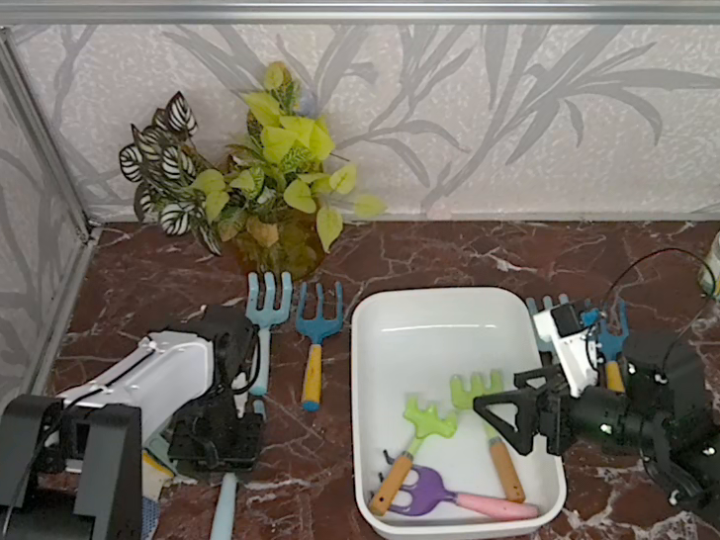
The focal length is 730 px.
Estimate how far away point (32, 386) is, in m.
1.081
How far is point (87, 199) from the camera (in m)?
1.224
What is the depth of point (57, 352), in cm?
108.0
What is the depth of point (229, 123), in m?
1.123
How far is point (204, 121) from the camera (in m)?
1.118
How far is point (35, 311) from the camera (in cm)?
114.3
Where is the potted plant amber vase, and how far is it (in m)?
(274, 207), 1.008 m
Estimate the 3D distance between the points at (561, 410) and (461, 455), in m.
0.281
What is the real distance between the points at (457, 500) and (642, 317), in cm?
41.8
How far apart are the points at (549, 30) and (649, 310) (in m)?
0.442
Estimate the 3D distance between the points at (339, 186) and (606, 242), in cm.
47.9
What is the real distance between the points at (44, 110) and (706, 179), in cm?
105.7
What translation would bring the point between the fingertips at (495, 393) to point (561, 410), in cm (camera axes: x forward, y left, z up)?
-9.8, -5.0, -0.2
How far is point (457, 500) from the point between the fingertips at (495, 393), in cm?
17.8
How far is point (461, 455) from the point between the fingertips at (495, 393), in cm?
18.7
